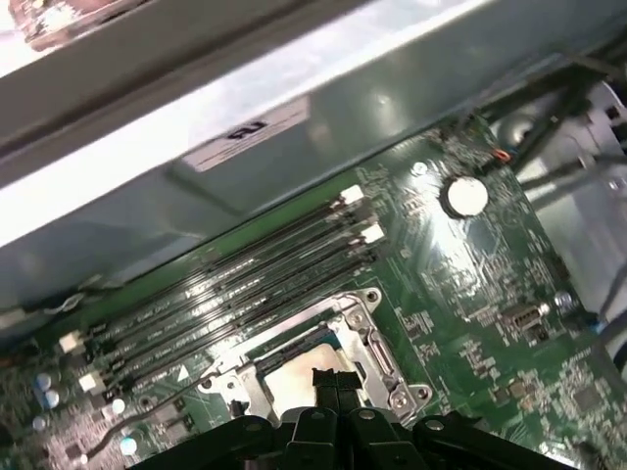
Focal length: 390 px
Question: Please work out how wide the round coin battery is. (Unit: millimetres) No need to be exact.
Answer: 24 millimetres.

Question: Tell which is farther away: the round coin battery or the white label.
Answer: The round coin battery.

